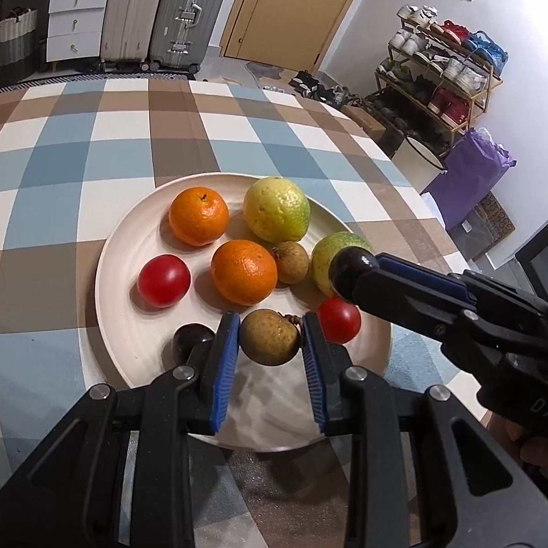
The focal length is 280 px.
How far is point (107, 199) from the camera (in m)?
0.226
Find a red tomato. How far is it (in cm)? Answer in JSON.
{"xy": [163, 283], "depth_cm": 16.9}
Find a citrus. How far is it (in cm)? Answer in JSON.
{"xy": [244, 269], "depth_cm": 18.7}
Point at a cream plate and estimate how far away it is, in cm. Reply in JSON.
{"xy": [269, 413], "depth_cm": 16.2}
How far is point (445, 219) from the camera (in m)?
1.437
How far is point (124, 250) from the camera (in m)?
0.185
